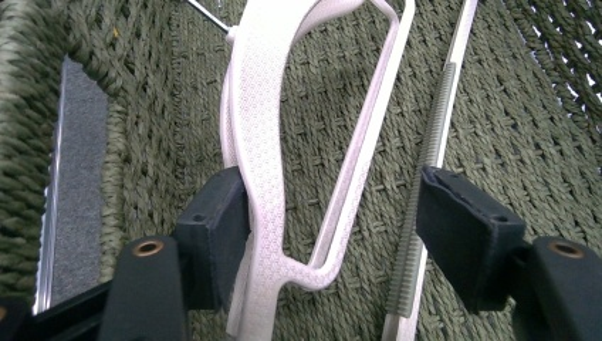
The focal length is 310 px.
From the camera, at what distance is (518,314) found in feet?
0.214

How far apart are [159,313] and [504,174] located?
20.0 cm

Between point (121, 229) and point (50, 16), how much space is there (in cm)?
7.1

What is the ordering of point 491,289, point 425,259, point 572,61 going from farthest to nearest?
point 572,61, point 425,259, point 491,289

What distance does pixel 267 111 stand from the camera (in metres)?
0.098

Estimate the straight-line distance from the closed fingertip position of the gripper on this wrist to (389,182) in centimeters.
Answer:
8.4

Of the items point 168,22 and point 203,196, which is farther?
point 168,22

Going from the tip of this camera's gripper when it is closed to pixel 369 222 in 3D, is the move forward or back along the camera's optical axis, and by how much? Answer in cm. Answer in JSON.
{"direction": "forward", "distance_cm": 6.4}

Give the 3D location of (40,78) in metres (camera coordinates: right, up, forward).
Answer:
(-0.070, 0.024, 0.081)

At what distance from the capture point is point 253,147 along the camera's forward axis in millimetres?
96

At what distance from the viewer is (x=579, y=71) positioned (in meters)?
0.190

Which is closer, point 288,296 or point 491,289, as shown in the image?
point 491,289

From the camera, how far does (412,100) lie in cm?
20.4

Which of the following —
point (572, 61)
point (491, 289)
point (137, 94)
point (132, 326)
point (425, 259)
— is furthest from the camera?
point (572, 61)

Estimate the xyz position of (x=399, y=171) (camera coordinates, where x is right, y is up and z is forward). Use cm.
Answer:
(6.0, 0.0, 18.8)

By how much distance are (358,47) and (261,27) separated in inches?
5.48

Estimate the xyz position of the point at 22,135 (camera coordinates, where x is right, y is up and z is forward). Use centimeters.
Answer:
(-6.7, 0.8, 7.3)

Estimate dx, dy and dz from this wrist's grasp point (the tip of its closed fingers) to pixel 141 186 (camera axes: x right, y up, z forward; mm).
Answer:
(-80, 0, 22)

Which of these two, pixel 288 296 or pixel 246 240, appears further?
pixel 288 296

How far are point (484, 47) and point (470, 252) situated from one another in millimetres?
200

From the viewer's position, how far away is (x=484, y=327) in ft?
0.515

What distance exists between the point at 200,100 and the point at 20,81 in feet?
0.445

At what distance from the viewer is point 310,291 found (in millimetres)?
165

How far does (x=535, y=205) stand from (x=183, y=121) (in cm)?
22.1

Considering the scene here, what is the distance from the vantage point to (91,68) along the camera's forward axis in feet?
0.366

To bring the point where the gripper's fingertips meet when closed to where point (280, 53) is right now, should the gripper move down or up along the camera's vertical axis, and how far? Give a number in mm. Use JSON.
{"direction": "up", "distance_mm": 45}

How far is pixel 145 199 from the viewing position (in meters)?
0.138
